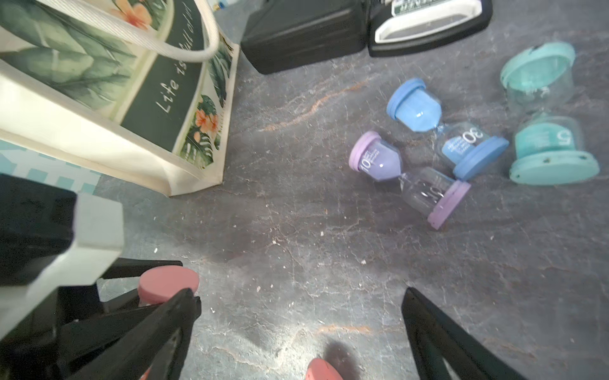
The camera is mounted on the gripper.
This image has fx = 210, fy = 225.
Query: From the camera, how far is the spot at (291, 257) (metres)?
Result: 0.25
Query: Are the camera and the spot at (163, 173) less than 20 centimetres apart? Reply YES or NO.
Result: NO
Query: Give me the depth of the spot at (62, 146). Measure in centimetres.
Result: 25
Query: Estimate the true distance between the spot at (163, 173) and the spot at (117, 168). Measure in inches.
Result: 2
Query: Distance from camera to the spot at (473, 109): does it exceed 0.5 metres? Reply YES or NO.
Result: NO
